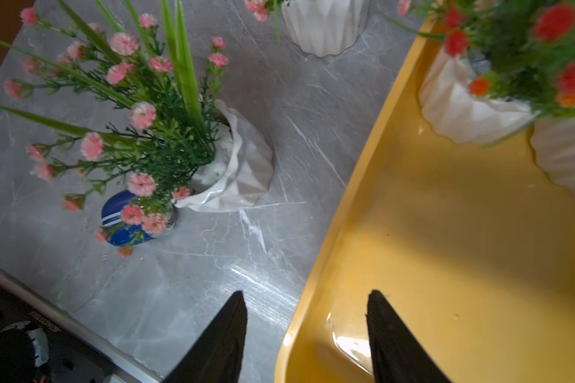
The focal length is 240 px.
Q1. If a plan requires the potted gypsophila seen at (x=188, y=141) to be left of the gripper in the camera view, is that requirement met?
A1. yes

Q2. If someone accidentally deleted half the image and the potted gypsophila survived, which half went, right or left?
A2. right

